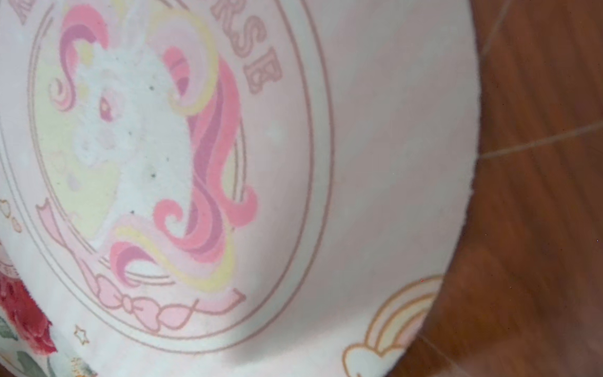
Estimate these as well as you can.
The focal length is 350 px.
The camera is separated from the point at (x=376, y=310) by 8.0 centimeters.
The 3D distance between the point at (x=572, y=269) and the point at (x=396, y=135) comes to 3.8 centimeters.
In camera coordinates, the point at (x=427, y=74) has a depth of 6.8 centimeters.
